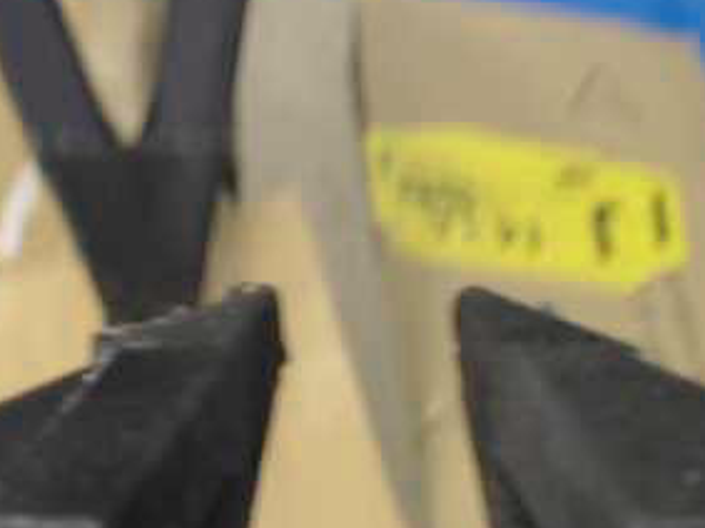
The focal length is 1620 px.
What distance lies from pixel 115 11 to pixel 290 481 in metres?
0.111

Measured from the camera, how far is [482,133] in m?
0.303

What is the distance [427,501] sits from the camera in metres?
0.241

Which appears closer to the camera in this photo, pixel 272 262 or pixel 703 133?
pixel 272 262

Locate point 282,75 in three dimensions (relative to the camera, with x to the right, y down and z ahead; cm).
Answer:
(-1.3, -3.5, 30.4)

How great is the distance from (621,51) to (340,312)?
103 mm

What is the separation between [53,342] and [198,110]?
0.051 m

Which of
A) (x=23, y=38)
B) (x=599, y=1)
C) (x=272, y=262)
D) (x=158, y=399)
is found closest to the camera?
(x=158, y=399)

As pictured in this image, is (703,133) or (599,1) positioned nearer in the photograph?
(703,133)

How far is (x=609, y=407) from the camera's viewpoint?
0.119 m

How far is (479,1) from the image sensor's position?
1.093 ft

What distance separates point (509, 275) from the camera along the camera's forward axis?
279 millimetres

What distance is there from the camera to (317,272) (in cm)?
26.6

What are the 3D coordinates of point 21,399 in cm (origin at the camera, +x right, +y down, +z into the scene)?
(-2.6, 1.0, 12.5)

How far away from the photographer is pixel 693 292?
0.935 ft

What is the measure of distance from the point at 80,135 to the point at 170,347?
95 mm

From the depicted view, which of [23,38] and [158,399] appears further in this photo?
[23,38]

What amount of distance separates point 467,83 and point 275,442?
0.099 metres

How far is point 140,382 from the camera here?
121 mm

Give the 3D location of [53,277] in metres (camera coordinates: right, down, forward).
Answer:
(-0.049, 0.002, 0.264)

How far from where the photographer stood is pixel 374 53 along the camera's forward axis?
314 millimetres

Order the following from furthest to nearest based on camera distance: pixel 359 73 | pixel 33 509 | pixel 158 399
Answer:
pixel 359 73 > pixel 158 399 > pixel 33 509

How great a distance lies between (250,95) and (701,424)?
7.65 inches
